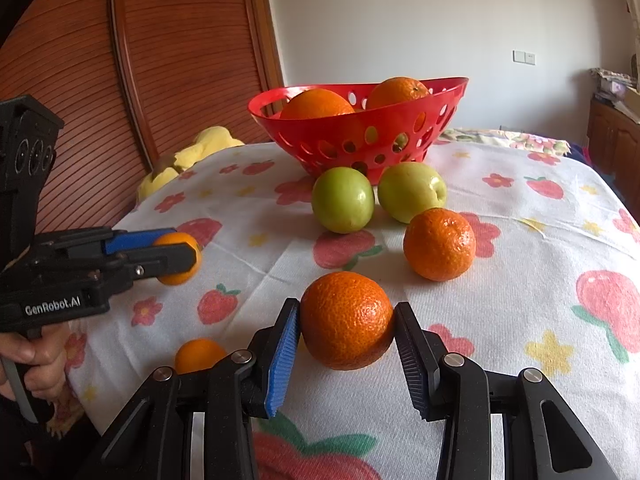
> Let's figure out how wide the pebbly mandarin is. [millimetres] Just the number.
38
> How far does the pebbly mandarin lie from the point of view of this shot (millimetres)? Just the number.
100
